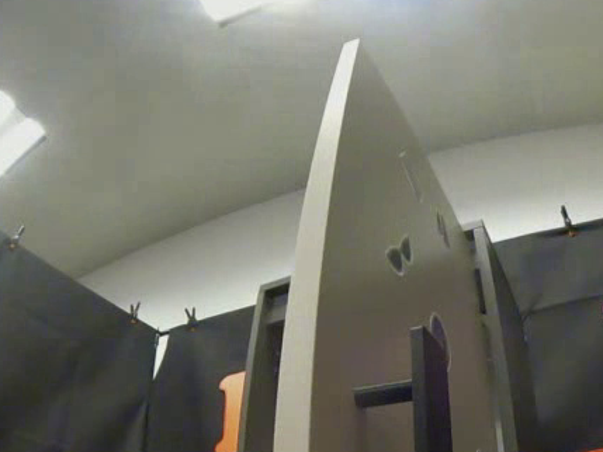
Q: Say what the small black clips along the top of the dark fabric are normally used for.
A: Holding fabric in place
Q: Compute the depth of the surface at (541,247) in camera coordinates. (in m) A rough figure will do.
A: The camera sees the surface at (541,247) at a depth of 1.0 metres.
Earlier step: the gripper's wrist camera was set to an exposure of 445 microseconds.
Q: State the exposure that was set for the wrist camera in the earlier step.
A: The wrist camera's exposure was set to 445 microseconds.
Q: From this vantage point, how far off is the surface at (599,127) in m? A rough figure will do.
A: The camera is separated from the surface at (599,127) by 2.0 metres.
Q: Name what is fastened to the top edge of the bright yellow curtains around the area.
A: The curtains are dark rather than bright yellow, and small clips are fastened to their top edge.
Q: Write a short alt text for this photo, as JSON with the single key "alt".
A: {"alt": "Upward view of a tall grey panel with a dark handle, with dark fabric clipped up behind it"}
